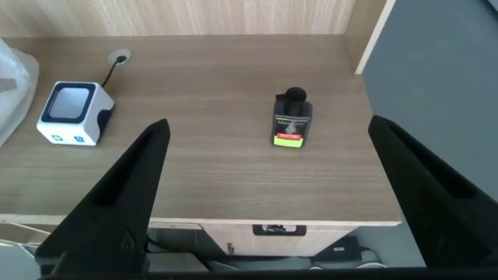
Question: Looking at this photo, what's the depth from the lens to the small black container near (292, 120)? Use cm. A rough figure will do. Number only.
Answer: 40

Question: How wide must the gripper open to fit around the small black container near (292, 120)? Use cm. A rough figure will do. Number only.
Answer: 6

